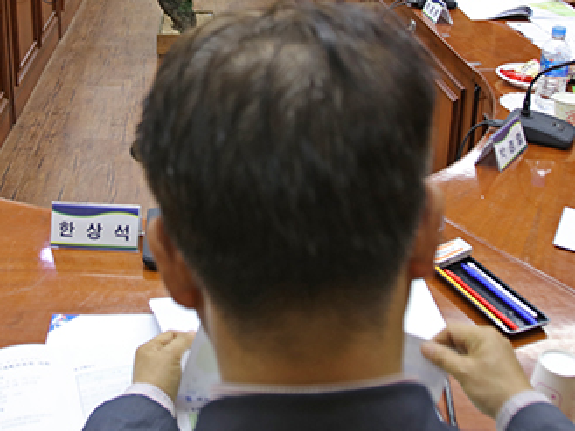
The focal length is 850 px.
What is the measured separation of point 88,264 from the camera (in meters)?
1.34

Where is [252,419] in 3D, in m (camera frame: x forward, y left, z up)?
(0.58, 0.03, -0.13)

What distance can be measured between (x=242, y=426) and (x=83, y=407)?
51 cm

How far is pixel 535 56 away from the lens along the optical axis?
241cm

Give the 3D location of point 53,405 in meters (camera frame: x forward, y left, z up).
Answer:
(1.03, 0.28, -0.23)

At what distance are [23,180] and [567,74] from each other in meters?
1.97

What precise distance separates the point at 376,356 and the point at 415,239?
0.09 m

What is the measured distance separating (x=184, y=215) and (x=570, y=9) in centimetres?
260

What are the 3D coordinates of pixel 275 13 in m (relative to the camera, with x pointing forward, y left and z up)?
(0.61, 0.01, 0.15)

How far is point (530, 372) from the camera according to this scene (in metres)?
1.15

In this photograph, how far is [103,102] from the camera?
3.96 m

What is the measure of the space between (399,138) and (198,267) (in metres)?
0.17

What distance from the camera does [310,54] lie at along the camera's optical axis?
0.56 meters

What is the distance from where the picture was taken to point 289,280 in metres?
0.58

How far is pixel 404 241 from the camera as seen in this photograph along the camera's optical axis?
23.9 inches

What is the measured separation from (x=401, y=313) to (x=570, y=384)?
47 cm

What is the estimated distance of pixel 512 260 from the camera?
1416mm

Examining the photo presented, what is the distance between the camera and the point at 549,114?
1.94m
